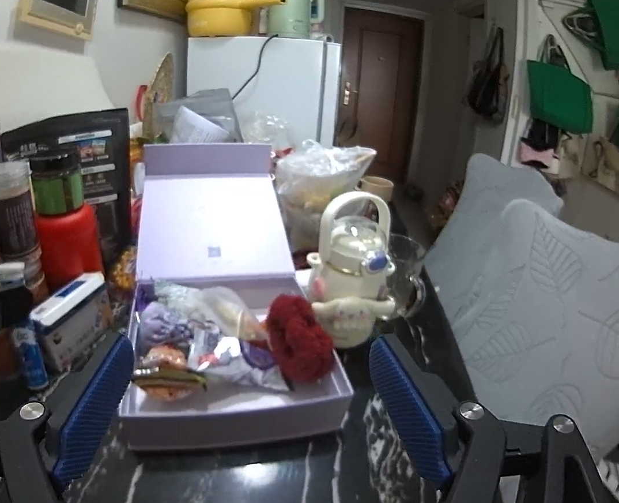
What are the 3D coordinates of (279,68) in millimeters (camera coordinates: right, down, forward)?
(-79, -585, 1029)

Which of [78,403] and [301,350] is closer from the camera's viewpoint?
[78,403]

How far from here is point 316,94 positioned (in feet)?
3.527

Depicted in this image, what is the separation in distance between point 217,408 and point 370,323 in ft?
0.656

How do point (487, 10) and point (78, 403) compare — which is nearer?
point (78, 403)

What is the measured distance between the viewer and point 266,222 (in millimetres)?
550

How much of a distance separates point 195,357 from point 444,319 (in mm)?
400

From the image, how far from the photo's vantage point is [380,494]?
27.9cm

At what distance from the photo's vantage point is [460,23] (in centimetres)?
259.9

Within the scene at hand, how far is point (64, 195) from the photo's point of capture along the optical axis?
359 mm

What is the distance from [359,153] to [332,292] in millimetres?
316

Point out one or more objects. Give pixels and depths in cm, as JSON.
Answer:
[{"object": "open lavender box", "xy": [237, 416], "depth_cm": 29.0}, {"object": "white plush-covered bottle", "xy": [352, 284], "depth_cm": 40.7}, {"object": "red fuzzy scrunchie", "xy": [300, 336], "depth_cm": 36.0}, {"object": "purple pouch", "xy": [159, 324], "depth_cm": 35.9}, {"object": "small burger-like soft toy", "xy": [168, 376], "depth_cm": 32.1}]

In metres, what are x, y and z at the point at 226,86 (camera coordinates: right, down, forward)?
(-0.257, -0.540, 1.050)

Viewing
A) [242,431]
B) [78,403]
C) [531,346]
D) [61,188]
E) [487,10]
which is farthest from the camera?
[487,10]

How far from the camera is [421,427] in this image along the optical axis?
0.085m

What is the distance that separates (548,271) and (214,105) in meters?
0.707

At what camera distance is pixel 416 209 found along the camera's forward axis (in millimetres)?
3375

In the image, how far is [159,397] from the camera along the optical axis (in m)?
0.316
